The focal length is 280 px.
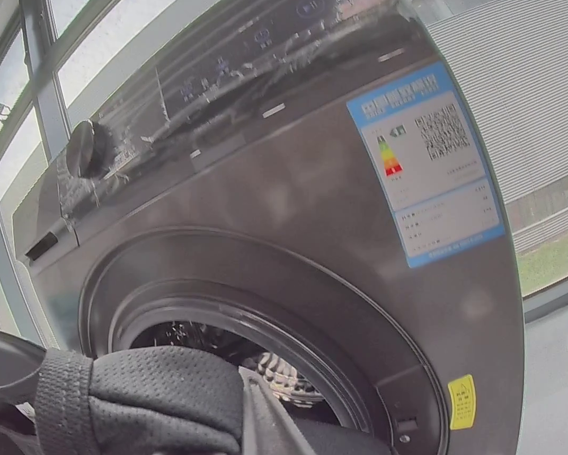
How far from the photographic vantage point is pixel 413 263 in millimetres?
176

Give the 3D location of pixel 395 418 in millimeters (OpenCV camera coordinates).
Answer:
(102, 162, 206)

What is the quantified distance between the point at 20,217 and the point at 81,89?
129.4 cm

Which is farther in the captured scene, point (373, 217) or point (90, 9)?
point (90, 9)

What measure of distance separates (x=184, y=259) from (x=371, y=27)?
0.748 ft

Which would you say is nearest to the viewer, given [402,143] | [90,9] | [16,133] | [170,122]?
[402,143]

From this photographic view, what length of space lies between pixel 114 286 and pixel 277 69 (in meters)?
0.278

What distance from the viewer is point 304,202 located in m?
0.189

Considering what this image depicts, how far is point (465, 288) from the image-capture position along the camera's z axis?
0.554ft

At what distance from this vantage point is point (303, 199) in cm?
18.9

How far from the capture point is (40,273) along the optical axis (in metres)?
0.314

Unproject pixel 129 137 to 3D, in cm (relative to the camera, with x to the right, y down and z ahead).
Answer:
(-13.4, -8.2, 21.1)

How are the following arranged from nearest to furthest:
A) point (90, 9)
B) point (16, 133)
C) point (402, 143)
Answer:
point (402, 143) → point (90, 9) → point (16, 133)

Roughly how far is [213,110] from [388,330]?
0.202 metres

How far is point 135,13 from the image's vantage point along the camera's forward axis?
97.0 cm

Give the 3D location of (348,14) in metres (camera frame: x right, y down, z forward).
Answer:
(0.046, -0.132, 0.147)

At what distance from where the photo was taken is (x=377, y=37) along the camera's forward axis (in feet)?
0.496

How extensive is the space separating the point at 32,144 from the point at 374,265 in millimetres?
2122

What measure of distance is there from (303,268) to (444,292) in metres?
0.098

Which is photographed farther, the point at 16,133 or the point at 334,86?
the point at 16,133

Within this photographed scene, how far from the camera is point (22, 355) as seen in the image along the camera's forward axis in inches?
9.68

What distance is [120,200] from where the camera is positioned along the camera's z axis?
231 millimetres

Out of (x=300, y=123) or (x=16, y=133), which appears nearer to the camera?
(x=300, y=123)
